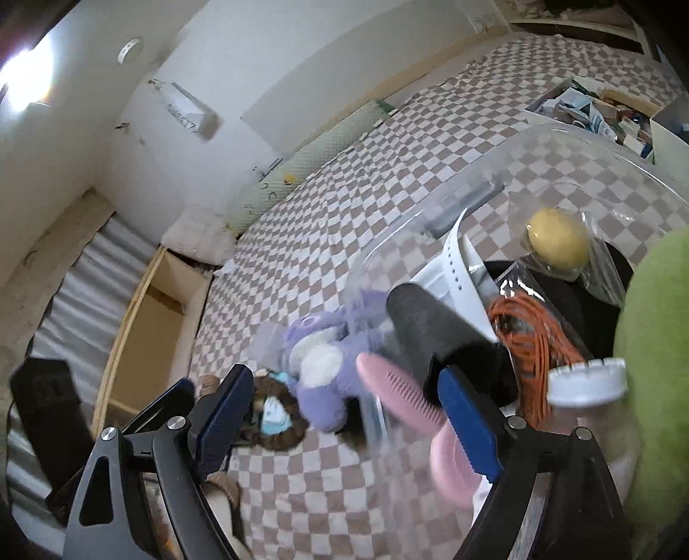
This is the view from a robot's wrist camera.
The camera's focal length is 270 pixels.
The estimated depth of the surface at (389,463) from the camera is 12.5 centimetres.
Comparing the surface at (210,430) and the surface at (508,405), the more distant object is the surface at (508,405).
The estimated depth of the surface at (283,253) from the camera is 82.5 centimetres.
Depth comparison of the surface at (323,367) and the surface at (558,262): the farther is the surface at (323,367).
Seen from the camera, the surface at (503,379) lies at a depth of 13.0 centimetres.
